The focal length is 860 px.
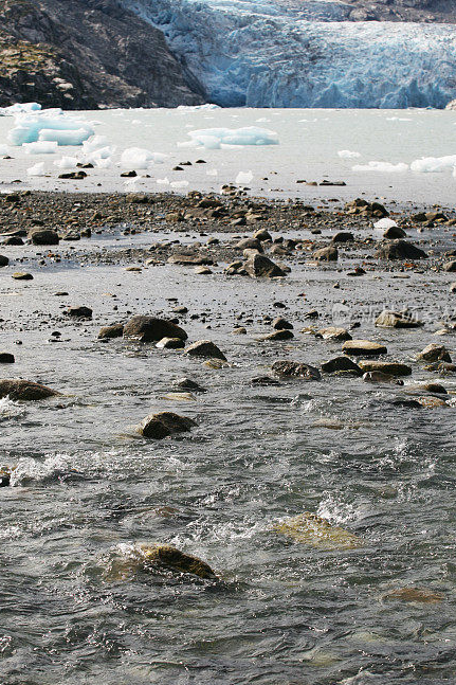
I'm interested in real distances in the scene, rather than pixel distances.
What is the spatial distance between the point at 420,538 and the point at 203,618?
1346 millimetres

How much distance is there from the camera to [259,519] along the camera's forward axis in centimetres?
466

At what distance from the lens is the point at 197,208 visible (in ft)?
62.9

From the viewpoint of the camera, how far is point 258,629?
3.57 m

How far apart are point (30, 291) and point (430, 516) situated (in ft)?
25.0

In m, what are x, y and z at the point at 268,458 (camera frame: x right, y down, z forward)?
(0.26, 0.74, 5.53)

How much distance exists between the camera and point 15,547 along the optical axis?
13.8ft

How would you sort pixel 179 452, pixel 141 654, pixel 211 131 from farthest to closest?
pixel 211 131
pixel 179 452
pixel 141 654

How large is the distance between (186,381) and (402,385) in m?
1.80

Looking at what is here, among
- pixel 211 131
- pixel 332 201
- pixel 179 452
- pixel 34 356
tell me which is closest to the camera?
pixel 179 452

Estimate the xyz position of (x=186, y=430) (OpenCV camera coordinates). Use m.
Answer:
(-0.29, 0.61, 6.02)

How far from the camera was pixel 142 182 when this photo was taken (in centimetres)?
2481

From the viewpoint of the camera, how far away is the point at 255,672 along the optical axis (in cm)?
326

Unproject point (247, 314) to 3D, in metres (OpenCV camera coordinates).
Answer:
(0.22, -0.32, 9.93)

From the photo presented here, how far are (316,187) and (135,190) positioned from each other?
5.02 meters

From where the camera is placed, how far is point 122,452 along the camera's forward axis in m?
5.59

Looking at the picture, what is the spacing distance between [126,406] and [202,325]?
2.98 m

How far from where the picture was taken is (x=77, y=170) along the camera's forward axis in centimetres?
2782

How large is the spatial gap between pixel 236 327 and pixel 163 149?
28.9m

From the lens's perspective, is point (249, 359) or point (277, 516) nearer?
point (277, 516)

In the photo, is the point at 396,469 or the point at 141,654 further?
the point at 396,469

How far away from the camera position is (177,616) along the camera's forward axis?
3652mm
